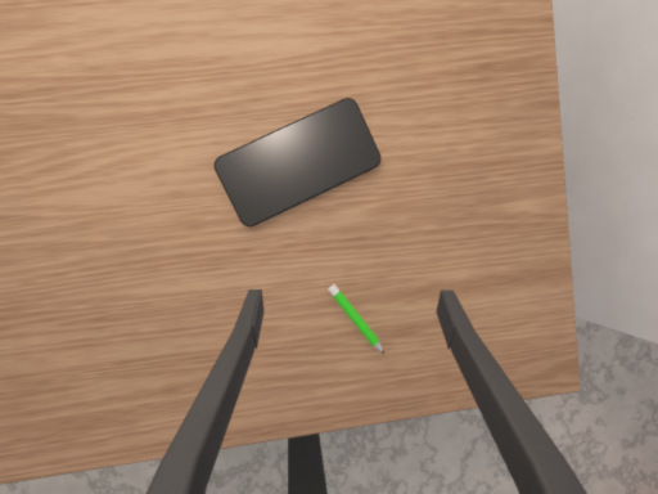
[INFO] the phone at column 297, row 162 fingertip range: 27.0 cm
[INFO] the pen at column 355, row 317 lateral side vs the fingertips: right
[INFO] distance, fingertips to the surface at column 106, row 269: 33.6 cm
